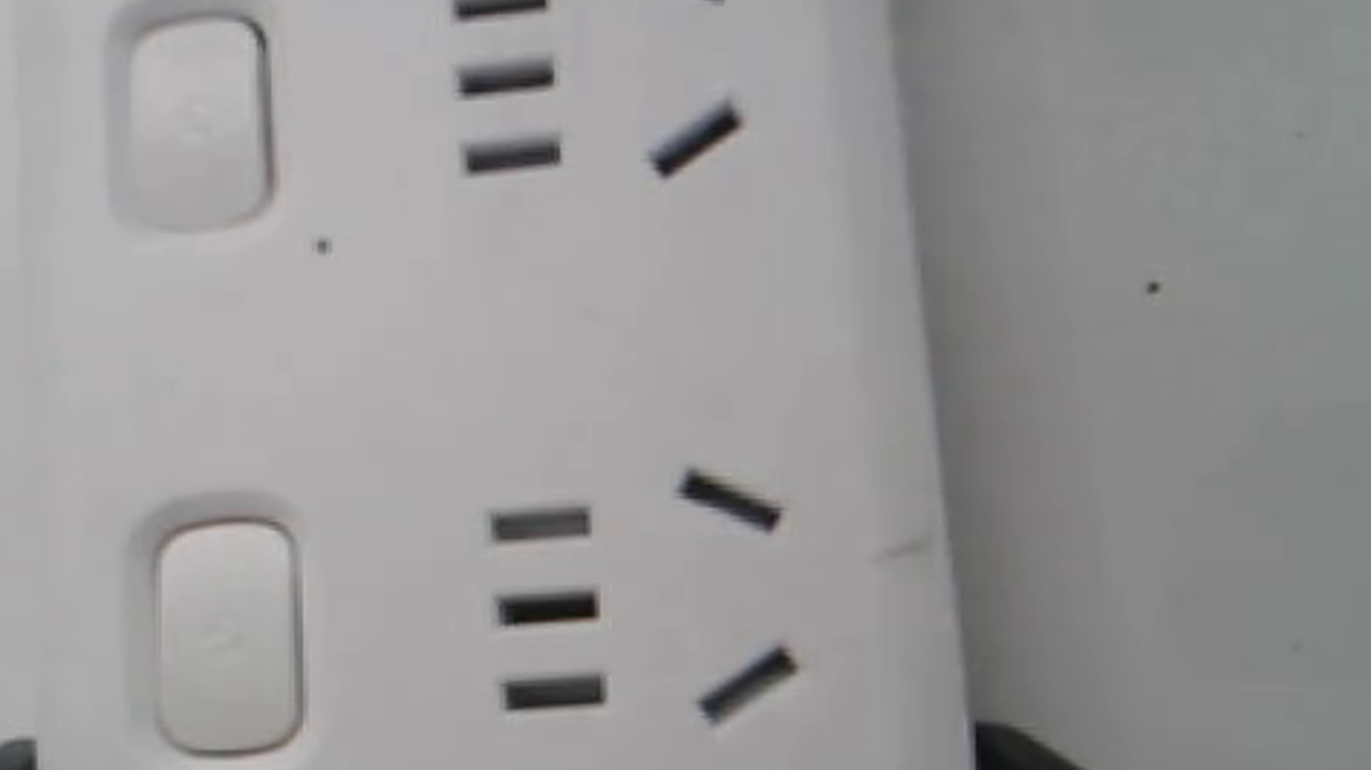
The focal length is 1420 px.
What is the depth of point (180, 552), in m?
0.11
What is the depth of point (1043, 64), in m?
0.14
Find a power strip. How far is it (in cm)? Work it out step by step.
Pixel: (500, 382)
Opposite edges: (42, 483), (939, 464)
Apparent span = sqrt((939 - 42)^2 + (483 - 464)^2) = 897 px
Actual span ≈ 6.7 cm
Depth = focal length * actual span / apparent span = 1420 * 6.7 / 897 = 10.6 cm
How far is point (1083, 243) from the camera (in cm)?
13.3
